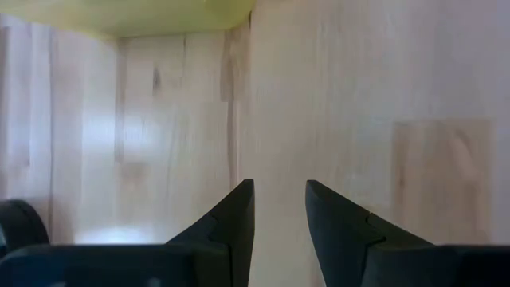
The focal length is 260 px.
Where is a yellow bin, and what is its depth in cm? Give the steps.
Position in the image: (119, 18)
Edges: (24, 18), (245, 18)
Span in the image = 245 - 24 = 221 px
Physical span ~ 15.7 cm
Distance = focal length * physical span / span in the image = 260 * 15.7 / 221 = 18.5 cm
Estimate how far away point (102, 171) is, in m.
0.233
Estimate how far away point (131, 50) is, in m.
0.222
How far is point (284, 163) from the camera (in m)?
0.167
